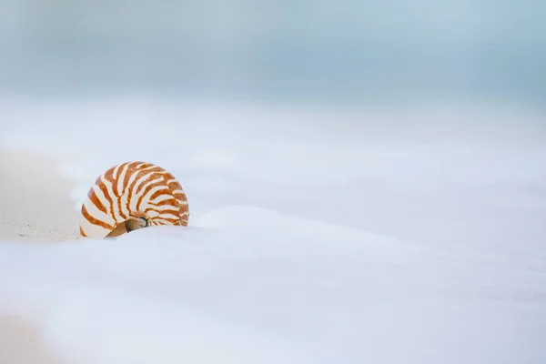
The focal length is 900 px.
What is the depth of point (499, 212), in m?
1.202
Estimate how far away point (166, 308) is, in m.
0.821
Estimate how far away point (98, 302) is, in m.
0.826
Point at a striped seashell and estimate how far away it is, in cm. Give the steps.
Pixel: (132, 201)
Opposite edges: (81, 212), (183, 190)
Size in pixels = √((183 - 81)² + (212 - 190)²) = 104 px
Real size ≈ 12.5 cm
Distance = focal length · real size / size in pixels = 900 · 12.5 / 104 = 108.2 cm
